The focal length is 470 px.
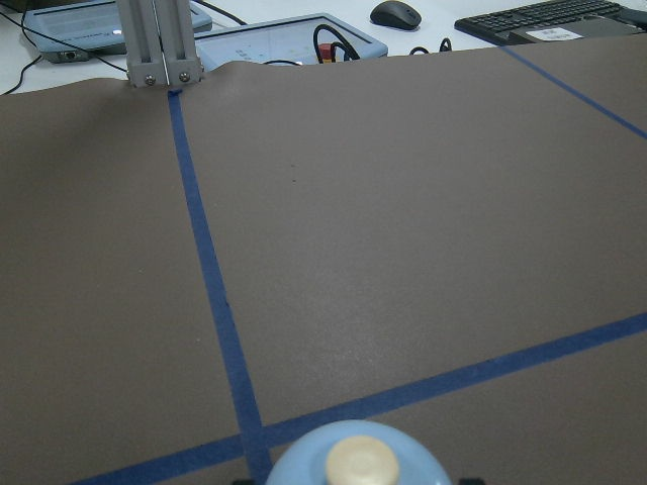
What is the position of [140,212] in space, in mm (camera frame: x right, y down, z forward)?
(-124, -22, 318)

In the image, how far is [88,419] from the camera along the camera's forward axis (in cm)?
20.8

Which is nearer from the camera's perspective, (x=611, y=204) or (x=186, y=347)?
(x=186, y=347)

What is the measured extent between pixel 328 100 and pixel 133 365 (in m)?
0.312

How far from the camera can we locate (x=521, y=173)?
0.365 m

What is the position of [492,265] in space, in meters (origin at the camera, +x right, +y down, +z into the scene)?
(0.104, 0.013, 0.289)

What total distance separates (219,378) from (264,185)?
0.162 metres

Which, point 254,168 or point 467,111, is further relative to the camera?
point 467,111

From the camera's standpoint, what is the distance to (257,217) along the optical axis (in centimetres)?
31.8

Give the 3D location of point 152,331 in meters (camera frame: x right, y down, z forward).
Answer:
(-0.089, 0.046, 0.245)

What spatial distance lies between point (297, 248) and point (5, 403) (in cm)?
16.8

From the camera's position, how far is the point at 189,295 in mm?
264

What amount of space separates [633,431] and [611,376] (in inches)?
1.14

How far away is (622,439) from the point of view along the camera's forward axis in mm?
207

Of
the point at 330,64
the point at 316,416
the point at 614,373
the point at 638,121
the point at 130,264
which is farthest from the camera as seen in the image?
the point at 330,64

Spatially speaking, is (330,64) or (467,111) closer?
(467,111)

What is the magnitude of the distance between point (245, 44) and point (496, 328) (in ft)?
2.195

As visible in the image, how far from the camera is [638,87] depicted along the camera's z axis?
492mm

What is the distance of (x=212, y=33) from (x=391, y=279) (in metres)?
0.683

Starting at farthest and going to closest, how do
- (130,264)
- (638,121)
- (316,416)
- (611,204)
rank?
(638,121), (611,204), (130,264), (316,416)

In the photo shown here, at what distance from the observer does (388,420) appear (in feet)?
0.691

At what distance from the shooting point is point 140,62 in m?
0.440

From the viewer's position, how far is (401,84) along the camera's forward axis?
0.483m
